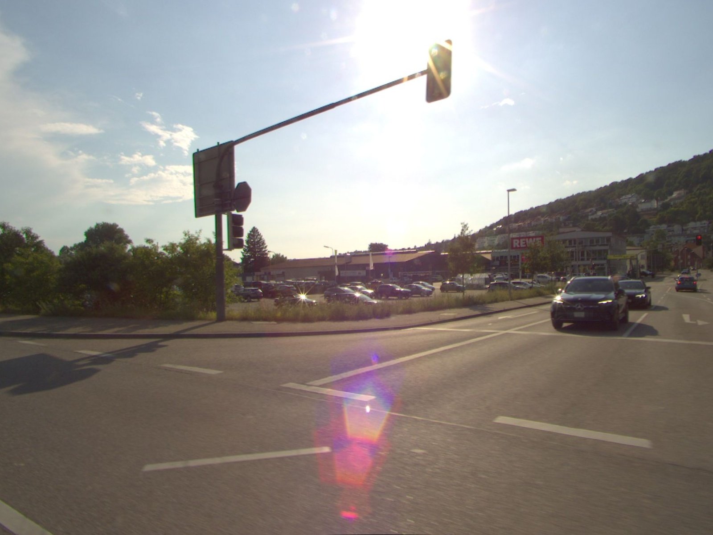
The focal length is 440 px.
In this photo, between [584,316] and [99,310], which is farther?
[99,310]

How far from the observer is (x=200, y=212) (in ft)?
51.5

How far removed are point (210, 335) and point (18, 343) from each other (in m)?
4.14

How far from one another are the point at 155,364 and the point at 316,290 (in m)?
61.6

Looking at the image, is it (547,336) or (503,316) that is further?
(503,316)

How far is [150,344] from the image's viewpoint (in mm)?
10330

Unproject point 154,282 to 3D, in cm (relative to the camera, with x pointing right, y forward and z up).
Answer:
(-733, 1632, -53)

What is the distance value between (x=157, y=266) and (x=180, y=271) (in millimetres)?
1154

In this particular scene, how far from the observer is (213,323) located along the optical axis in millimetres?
13659

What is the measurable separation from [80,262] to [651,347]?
17.7m

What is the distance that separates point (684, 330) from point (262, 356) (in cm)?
1266

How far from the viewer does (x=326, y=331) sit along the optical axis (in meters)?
13.0

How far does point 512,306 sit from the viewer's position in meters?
25.7

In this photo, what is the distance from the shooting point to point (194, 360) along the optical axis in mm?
8301

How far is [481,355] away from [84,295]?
50.3 feet

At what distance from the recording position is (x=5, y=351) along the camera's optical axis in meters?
9.24

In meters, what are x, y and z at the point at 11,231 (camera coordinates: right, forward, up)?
(-17.76, 23.59, 1.77)

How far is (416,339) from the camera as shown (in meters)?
11.4

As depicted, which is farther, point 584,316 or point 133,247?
point 133,247

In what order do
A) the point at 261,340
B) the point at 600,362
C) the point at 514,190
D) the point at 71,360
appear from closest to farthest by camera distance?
the point at 600,362 < the point at 71,360 < the point at 261,340 < the point at 514,190

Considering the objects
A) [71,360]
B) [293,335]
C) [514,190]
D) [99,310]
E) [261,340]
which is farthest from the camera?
[514,190]

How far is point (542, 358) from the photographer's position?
818 centimetres

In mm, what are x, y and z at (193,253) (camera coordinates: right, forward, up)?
(-6179, 17033, 522)
